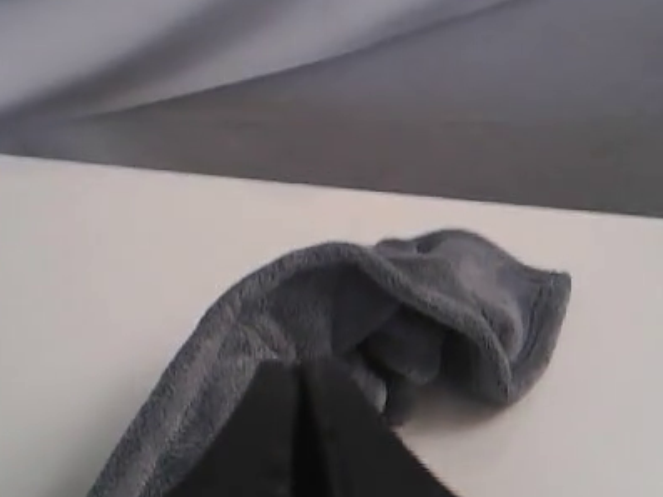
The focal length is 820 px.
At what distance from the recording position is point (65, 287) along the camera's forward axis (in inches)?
24.29

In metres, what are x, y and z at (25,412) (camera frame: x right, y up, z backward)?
(-0.194, -0.104, -0.518)

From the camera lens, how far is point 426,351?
520mm

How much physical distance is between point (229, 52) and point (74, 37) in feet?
0.692

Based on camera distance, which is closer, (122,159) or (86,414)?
(86,414)

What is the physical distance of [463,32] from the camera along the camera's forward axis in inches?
42.79

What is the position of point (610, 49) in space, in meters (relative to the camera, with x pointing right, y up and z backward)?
(0.365, 0.262, -1.101)

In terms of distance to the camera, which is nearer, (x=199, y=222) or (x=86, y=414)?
(x=86, y=414)

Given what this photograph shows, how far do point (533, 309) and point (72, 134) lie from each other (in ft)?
2.674

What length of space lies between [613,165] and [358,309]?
0.818 meters

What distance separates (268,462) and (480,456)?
0.456 metres

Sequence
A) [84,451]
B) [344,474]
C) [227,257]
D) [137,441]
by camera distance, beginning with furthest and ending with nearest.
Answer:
[227,257], [84,451], [137,441], [344,474]

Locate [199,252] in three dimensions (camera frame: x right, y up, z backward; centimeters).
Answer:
(-10.7, -0.3, -66.2)

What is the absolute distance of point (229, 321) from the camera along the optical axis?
18.05 inches

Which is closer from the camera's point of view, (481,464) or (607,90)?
(481,464)

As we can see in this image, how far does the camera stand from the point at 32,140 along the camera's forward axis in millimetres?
1211

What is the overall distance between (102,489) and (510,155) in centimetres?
93.3

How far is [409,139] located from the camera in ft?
3.899

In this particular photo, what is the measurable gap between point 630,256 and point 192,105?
67.9 centimetres

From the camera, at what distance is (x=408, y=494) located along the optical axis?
0.080 m

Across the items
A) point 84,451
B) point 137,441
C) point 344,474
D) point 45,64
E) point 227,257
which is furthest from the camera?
point 45,64

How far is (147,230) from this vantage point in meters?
0.682

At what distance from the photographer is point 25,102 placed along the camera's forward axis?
3.788ft
